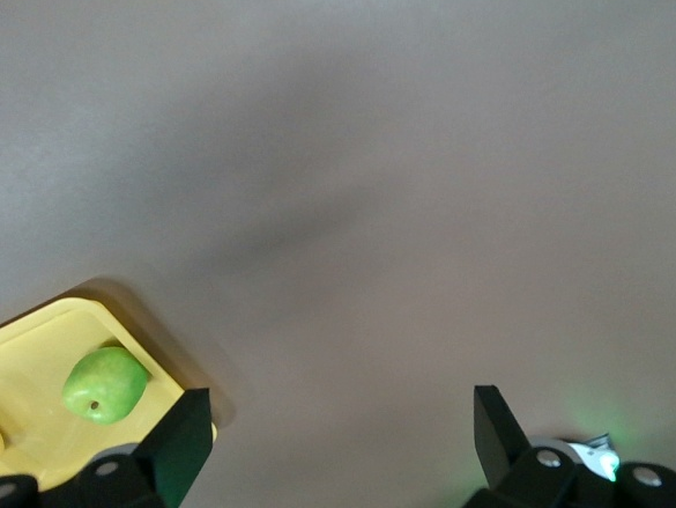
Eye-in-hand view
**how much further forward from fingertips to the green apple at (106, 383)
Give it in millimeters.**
301 mm more.

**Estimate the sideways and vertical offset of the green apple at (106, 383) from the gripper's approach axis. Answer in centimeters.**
Shift 27.2 cm to the left and 13.8 cm down.

